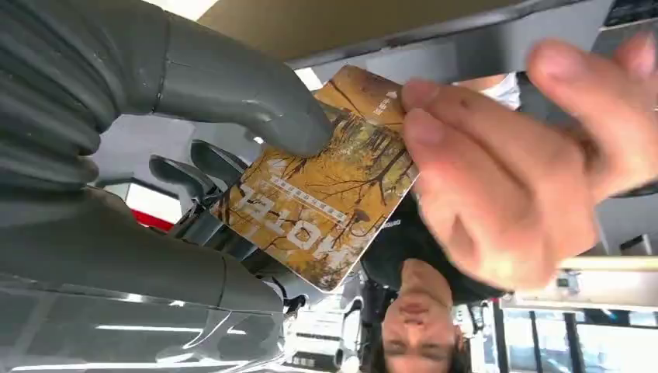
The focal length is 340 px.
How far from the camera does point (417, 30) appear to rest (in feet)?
0.418

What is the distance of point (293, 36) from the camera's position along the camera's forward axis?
15.9cm

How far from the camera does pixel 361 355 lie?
5.605 ft

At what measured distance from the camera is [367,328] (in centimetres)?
177.2

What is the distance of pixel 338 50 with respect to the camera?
13.9cm

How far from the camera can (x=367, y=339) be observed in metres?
1.752

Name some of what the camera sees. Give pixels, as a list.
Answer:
- card (326, 187)

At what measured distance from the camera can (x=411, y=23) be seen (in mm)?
130

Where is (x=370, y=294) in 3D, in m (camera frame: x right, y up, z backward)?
(0.225, -0.582, -1.843)

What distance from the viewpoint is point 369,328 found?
1777 mm
